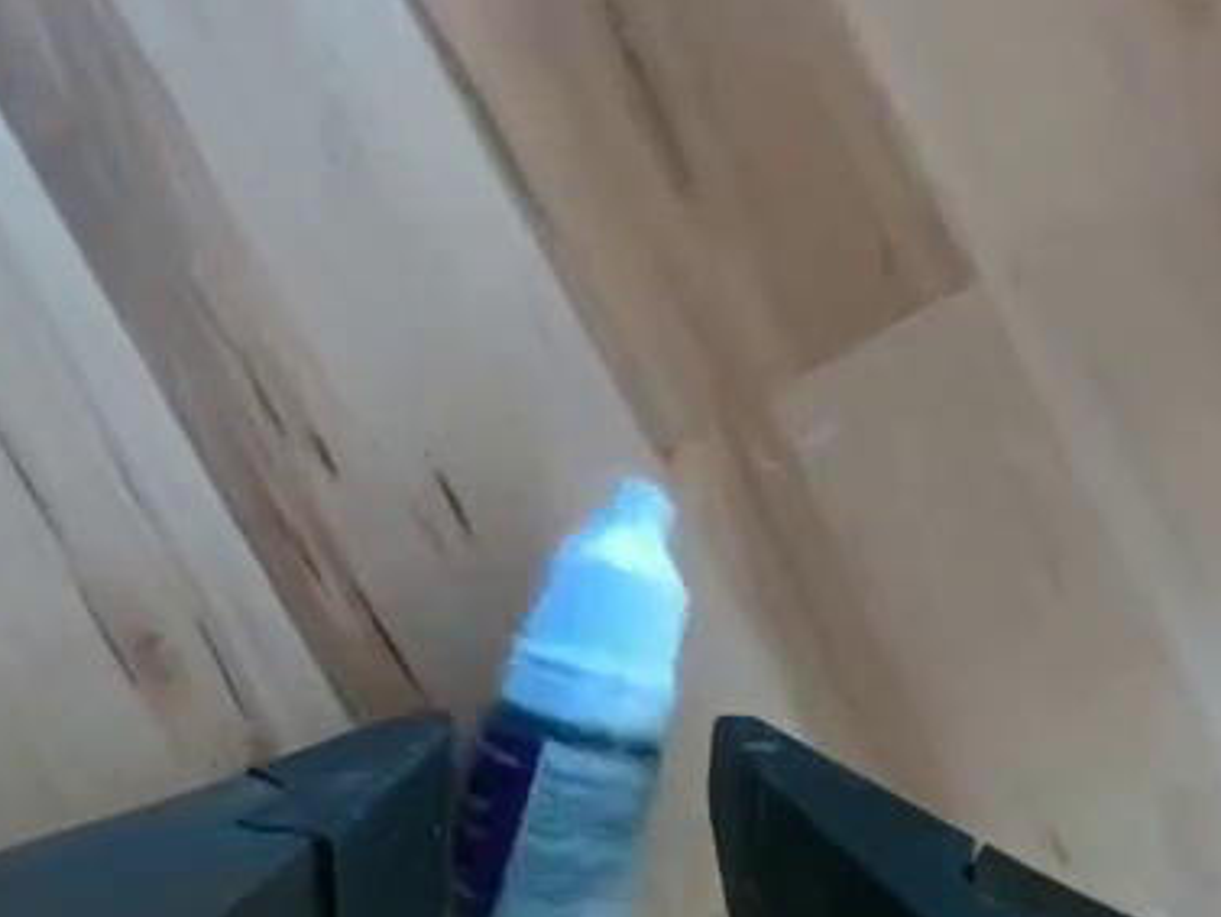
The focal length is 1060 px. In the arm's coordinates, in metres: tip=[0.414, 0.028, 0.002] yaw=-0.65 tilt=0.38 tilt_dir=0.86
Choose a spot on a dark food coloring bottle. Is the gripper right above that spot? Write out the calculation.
Dark food coloring bottle: pixel (565, 753)
Going straight down, the gripper lands at: (597, 759)
Offset right in the picture: about -0.004 m
Offset up in the picture: about 0.002 m
Picture right, in the arm's axes = (cos(yaw), sin(yaw)) = (cos(-0.65), sin(-0.65)) = (0.796, -0.605)
Picture up, in the arm's axes = (-sin(yaw), cos(yaw)) = (0.605, 0.796)
Move = offset right * picture right + offset up * picture up = -0.004 * (0.796, -0.605) + 0.002 * (0.605, 0.796) = (-0.002, 0.004) m
Target = tip + move = (0.414, 0.028) + (-0.002, 0.004) = (0.412, 0.032) m
Distance to move = sqrt((-0.002)^2 + 0.004^2) = 0.004 m
Lined up (within 0.02 m)? 0.004 < 0.02, so yes
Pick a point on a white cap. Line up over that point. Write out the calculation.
White cap: pixel (600, 633)
Going straight down, the gripper lands at: (597, 759)
Offset right in the picture: about 0.000 m
Offset up in the picture: about 0.014 m
Picture right, in the arm's axes = (cos(yaw), sin(yaw)) = (cos(-0.65), sin(-0.65)) = (0.796, -0.605)
Picture up, in the arm's axes = (-sin(yaw), cos(yaw)) = (0.605, 0.796)
Move = offset right * picture right + offset up * picture up = 0.000 * (0.796, -0.605) + 0.014 * (0.605, 0.796) = (0.008, 0.011) m
Target = tip + move = (0.414, 0.028) + (0.008, 0.011) = (0.422, 0.039) m
Distance to move = sqrt(0.008^2 + 0.011^2) = 0.014 m
Lined up before the move (within 0.02 m)? 0.014 < 0.02, so yes
